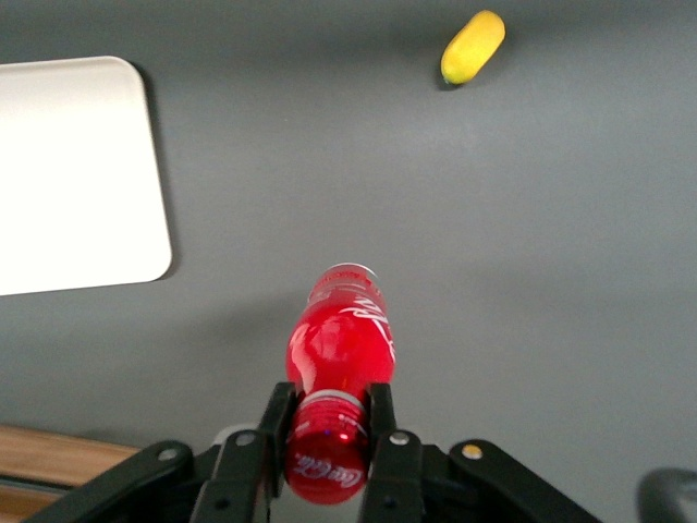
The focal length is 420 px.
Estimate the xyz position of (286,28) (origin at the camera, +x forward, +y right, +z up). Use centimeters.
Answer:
(47.9, -7.6, 26.8)

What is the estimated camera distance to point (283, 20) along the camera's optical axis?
18.79 inches

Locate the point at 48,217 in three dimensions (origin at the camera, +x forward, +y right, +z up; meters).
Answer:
(0.504, -0.370, 0.054)

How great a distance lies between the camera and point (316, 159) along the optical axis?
506mm

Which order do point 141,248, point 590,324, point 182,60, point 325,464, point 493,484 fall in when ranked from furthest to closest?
point 590,324 → point 141,248 → point 182,60 → point 325,464 → point 493,484

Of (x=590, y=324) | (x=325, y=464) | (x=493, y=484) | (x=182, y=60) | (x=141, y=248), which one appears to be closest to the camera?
(x=493, y=484)

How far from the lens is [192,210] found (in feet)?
1.676

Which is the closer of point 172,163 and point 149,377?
point 172,163

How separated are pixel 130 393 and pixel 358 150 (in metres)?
0.433

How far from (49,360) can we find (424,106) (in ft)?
1.875

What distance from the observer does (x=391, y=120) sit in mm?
502

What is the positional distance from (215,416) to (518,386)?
1.357 ft

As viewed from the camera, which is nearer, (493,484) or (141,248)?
(493,484)

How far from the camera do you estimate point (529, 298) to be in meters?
0.549

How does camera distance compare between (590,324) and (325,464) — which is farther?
(590,324)

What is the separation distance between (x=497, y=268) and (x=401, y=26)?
31.5 cm

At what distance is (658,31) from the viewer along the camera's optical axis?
0.496m

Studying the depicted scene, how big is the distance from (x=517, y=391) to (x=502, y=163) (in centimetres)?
30.7

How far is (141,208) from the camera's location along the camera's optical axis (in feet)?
1.662

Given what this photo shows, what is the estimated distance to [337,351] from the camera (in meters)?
0.162

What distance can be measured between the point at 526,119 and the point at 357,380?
468 millimetres

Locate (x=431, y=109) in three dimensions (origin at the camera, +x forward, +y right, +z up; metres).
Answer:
(0.501, 0.094, 0.183)

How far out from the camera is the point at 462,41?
453mm
